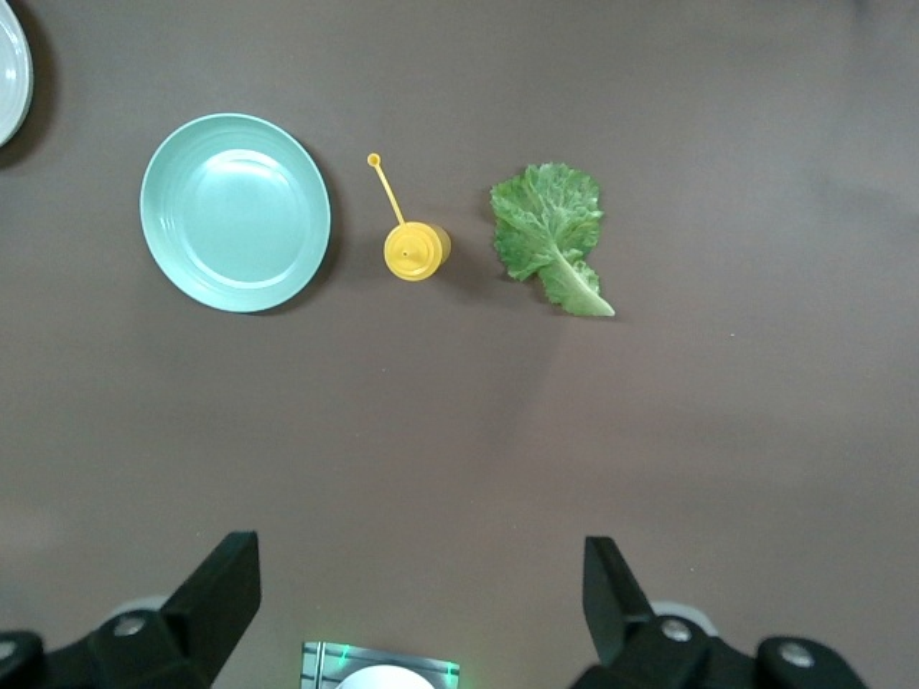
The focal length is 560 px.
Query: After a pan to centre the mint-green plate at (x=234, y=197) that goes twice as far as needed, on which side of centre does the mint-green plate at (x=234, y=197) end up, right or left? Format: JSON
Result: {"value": "right"}
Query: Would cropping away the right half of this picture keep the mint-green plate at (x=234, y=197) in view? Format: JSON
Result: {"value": "yes"}
